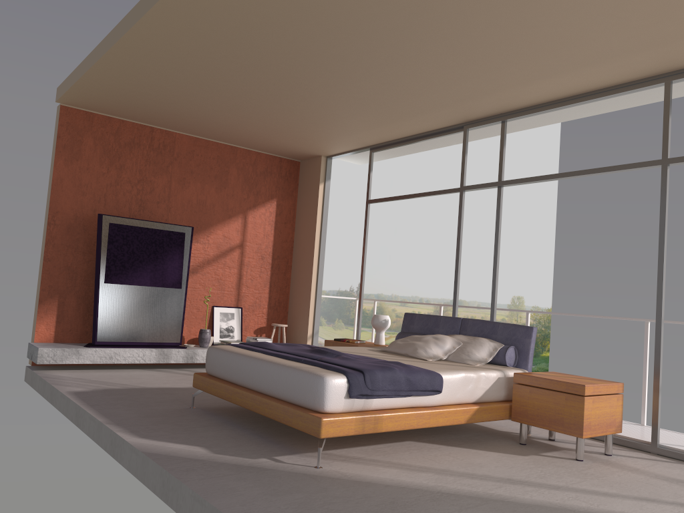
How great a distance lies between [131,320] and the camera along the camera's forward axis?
7211mm

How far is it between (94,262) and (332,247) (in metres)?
18.5

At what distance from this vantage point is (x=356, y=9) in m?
4.30

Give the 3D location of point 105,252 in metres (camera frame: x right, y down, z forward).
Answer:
(-2.83, -0.05, 7.08)

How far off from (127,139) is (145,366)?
9.66ft

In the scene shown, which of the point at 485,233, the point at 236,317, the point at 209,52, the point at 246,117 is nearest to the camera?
the point at 209,52

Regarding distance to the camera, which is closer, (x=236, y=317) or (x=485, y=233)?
(x=236, y=317)

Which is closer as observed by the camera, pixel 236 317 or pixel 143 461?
pixel 143 461

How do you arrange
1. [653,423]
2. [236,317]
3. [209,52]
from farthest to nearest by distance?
[236,317], [209,52], [653,423]

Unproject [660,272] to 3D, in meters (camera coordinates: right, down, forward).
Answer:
(2.62, 0.13, 4.88)

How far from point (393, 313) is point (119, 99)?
19.7 m

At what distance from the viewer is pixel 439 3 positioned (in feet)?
13.5

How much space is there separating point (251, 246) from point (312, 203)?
3.66 feet

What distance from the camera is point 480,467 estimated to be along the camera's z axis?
3973mm

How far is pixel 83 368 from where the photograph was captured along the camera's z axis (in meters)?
7.07

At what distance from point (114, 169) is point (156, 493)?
5117 millimetres

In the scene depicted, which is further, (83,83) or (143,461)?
(83,83)

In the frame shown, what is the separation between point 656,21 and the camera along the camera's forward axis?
4.16 meters

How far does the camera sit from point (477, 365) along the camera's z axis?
5120 mm

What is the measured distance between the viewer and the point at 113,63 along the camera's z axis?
5.74 meters

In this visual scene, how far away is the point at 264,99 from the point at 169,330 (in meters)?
3.15

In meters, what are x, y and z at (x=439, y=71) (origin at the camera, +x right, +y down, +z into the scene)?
(0.88, -1.66, 5.34)

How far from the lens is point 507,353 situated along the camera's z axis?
17.2ft
